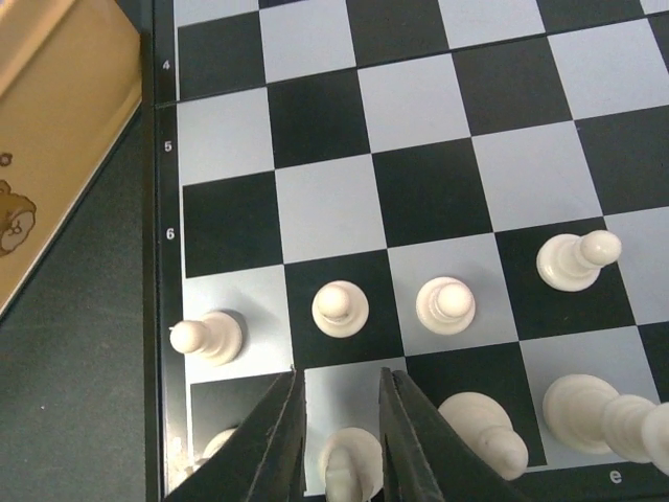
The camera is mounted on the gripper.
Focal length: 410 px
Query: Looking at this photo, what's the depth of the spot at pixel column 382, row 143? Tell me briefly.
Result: From the lens, the spot at pixel column 382, row 143 is about 13.1 centimeters away.
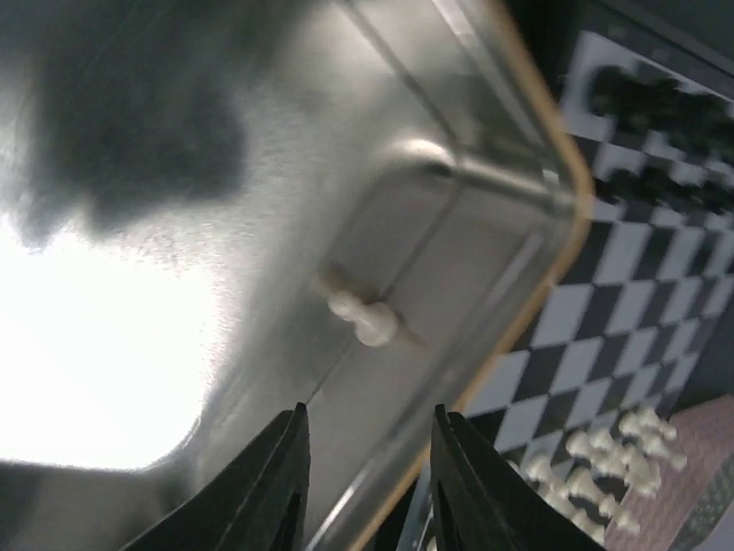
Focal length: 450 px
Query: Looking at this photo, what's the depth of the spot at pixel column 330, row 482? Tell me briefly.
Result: From the lens, the spot at pixel column 330, row 482 is about 14.2 centimeters away.
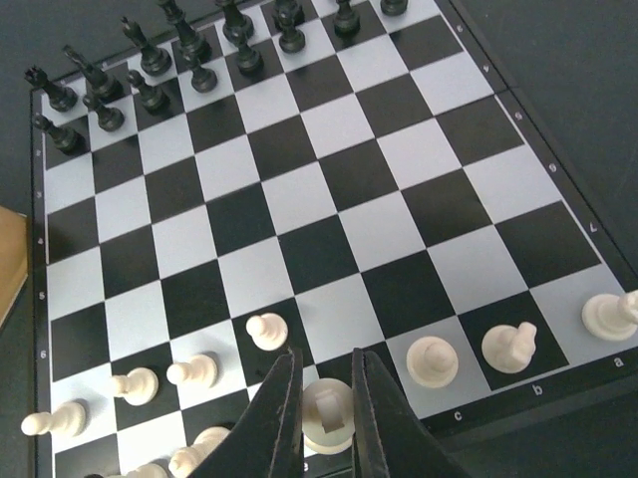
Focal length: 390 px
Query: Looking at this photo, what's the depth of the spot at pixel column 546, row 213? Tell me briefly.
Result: From the lens, the spot at pixel column 546, row 213 is about 17.0 centimeters away.
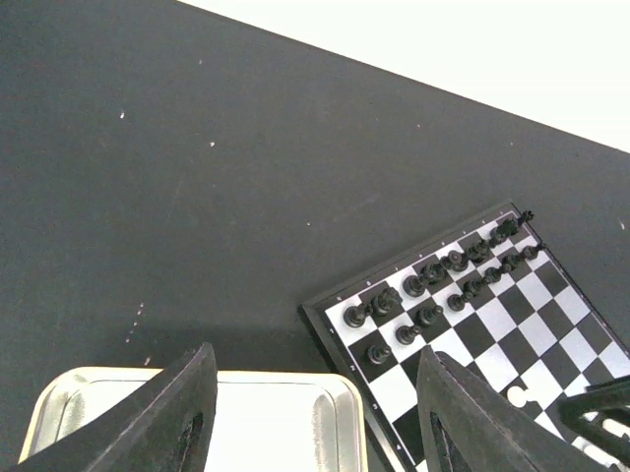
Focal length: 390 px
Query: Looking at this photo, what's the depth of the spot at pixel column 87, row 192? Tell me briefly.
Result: From the lens, the spot at pixel column 87, row 192 is about 31.4 centimeters away.
